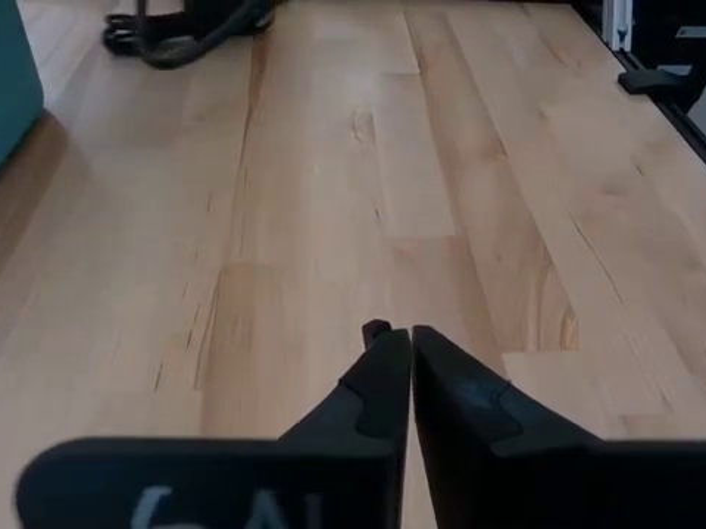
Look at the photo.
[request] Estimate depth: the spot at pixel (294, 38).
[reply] The camera sees the spot at pixel (294, 38) at a depth of 17.6in.
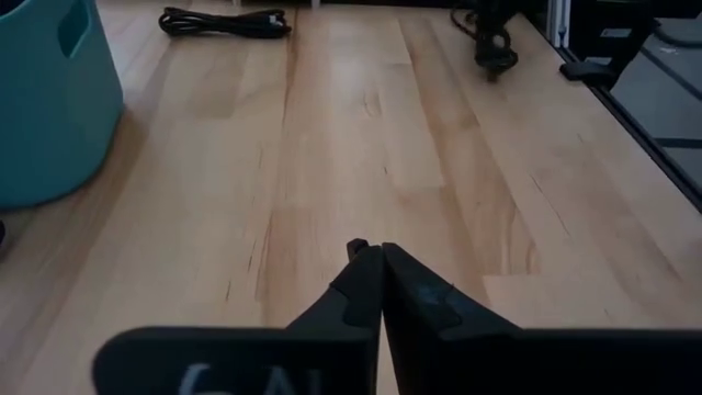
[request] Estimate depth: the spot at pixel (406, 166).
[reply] The camera sees the spot at pixel (406, 166) at a depth of 11.6in.
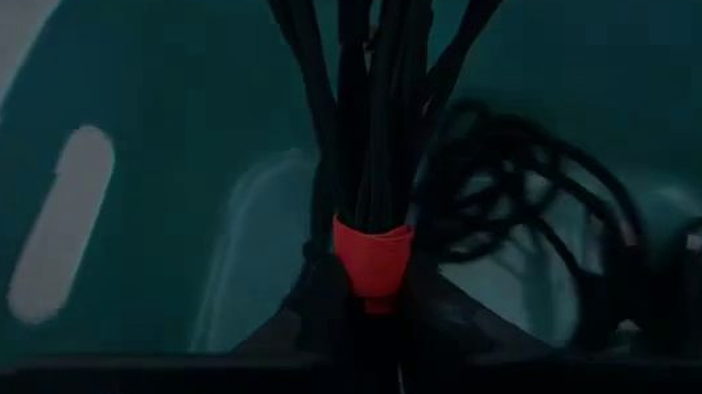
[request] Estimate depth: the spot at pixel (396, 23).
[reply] The camera sees the spot at pixel (396, 23) at a depth of 3.3in.
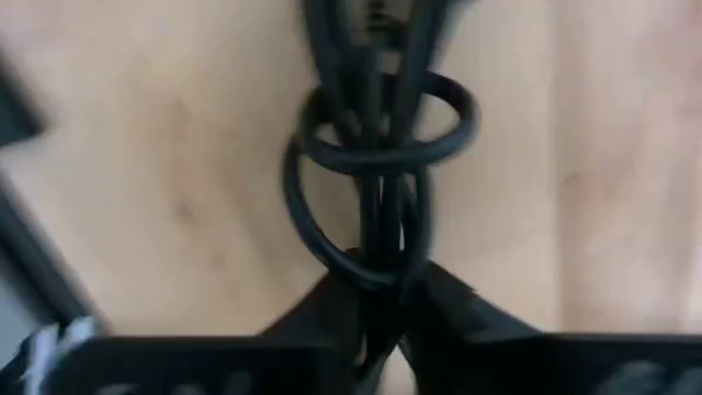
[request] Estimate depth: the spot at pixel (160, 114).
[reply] The camera sees the spot at pixel (160, 114) at a depth of 3.3in.
